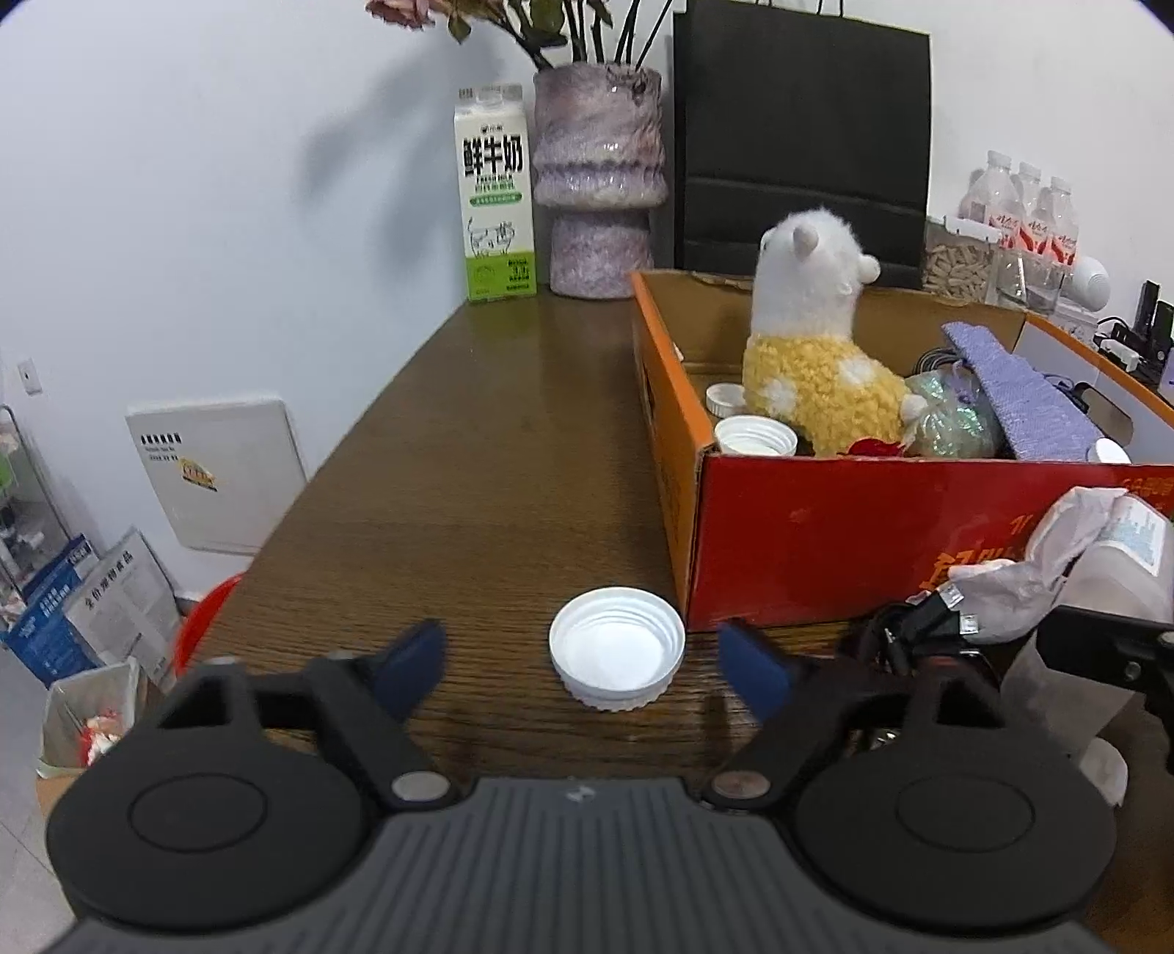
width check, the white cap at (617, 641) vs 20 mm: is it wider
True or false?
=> true
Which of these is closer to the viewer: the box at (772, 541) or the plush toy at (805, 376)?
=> the box
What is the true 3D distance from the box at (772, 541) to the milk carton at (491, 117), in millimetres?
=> approximately 500 mm
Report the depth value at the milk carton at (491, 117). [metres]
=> approximately 0.442 m
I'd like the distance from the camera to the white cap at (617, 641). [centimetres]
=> approximately 16.1 cm
